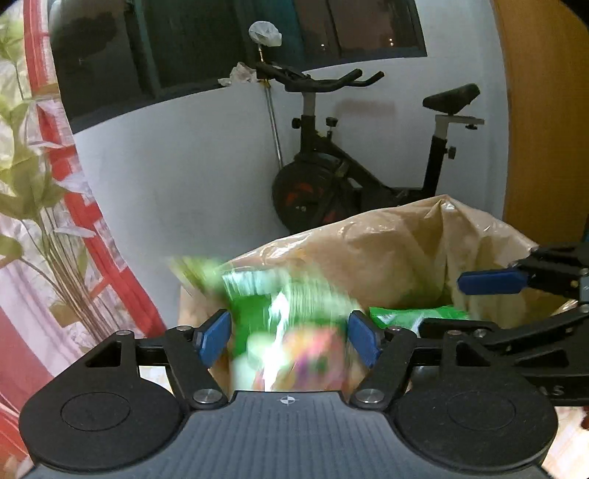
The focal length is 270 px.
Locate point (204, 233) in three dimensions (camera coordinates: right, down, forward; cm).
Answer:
(-37.1, -6.9, 119.0)

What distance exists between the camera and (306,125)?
1.141m

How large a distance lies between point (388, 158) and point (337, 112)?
36.1 cm

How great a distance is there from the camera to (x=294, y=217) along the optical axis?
1459mm

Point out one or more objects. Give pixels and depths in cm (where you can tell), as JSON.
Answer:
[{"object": "large tan plastic bag", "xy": [387, 251], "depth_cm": 28.0}, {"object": "blurred green crinkly snack packet", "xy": [280, 313]}]

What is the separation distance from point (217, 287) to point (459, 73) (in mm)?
1302

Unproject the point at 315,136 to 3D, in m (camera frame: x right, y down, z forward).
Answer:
(0.124, -0.499, 1.147)

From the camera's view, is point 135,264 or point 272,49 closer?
point 135,264

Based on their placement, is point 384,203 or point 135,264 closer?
point 135,264

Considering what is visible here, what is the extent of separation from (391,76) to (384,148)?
0.372 meters

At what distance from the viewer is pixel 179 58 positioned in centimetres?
106.5

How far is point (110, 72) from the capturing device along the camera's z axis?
81.6 cm

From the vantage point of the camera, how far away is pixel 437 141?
876mm

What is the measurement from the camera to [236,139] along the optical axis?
1.287 m

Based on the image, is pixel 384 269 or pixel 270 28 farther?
pixel 270 28

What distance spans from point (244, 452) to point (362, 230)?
25.1 centimetres

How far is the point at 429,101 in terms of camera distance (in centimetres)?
81.3

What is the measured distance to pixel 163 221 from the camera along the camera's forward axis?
1.013 metres
